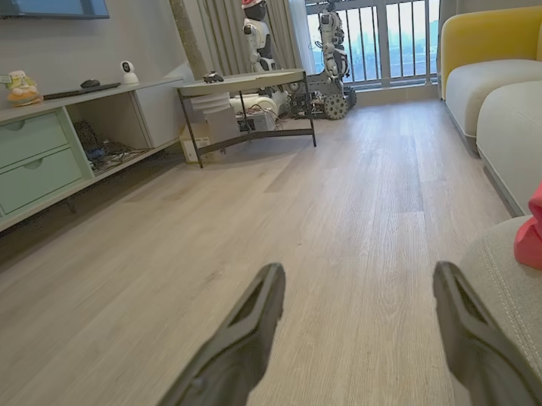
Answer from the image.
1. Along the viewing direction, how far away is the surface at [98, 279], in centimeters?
136.6 cm, roughly.
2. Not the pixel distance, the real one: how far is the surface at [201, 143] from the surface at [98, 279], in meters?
1.262 m or so.
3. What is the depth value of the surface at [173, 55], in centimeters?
317.8 cm, roughly.
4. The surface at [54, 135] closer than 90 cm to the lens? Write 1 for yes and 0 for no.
0
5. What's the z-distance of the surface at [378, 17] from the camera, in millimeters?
Its depth is about 3507 mm.
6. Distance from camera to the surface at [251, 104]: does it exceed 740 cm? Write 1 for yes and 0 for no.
0
